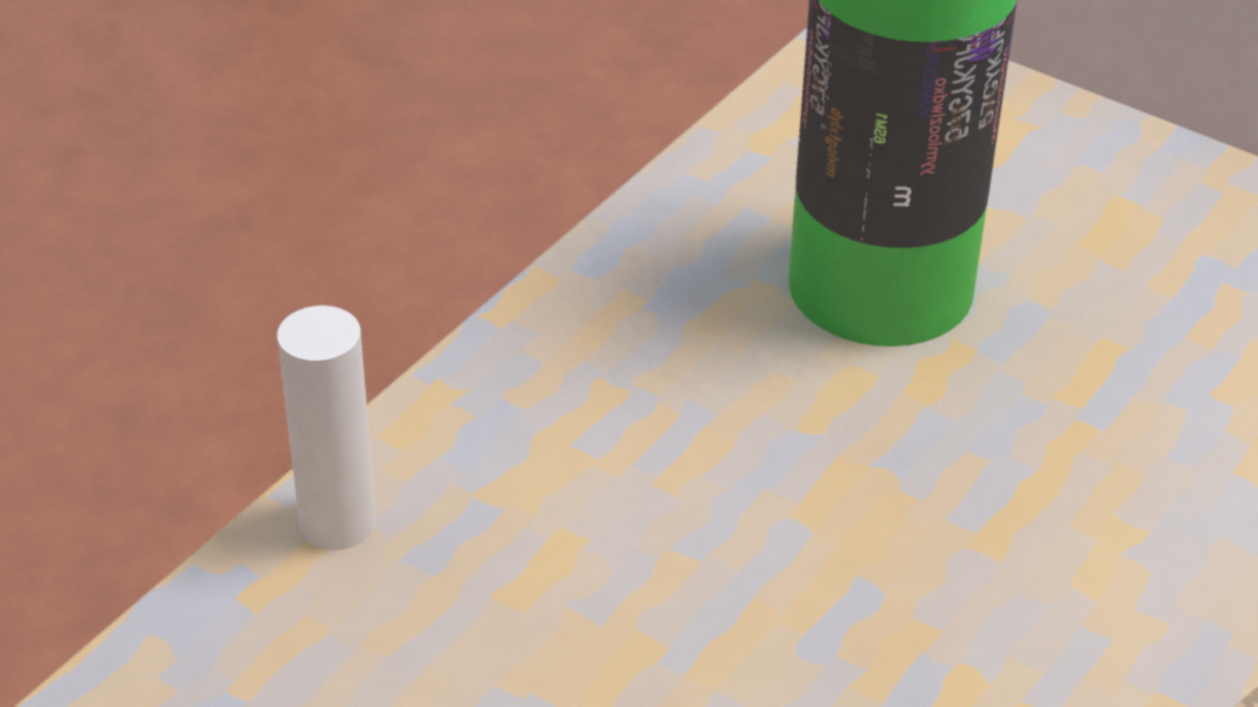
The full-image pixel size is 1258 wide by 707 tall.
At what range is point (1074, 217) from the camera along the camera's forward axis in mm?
791

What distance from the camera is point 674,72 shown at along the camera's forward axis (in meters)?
2.359

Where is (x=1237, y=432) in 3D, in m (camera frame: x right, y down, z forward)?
(0.184, 0.024, 0.714)

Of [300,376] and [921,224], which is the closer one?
[300,376]

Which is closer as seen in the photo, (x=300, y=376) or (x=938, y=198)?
(x=300, y=376)

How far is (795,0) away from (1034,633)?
1.859 m

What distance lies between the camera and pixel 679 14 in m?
2.436

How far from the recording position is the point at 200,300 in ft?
6.855

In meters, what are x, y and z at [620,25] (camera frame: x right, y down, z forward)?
(-0.009, -0.336, 2.420)

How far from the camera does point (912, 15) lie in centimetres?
65.9

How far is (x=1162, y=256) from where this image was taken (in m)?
0.776

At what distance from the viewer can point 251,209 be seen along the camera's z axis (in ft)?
7.174

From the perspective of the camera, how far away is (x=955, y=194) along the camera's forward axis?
0.706 m

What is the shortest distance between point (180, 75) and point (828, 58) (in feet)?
5.723

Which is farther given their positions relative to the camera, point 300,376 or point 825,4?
point 825,4

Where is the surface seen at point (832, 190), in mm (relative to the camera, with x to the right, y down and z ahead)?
(61, -49, 711)

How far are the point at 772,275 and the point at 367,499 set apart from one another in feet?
0.556

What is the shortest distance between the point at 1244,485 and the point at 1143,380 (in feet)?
0.167

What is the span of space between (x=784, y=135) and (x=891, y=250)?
0.390 feet

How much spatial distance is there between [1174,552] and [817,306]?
138mm

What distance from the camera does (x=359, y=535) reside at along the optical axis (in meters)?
0.673
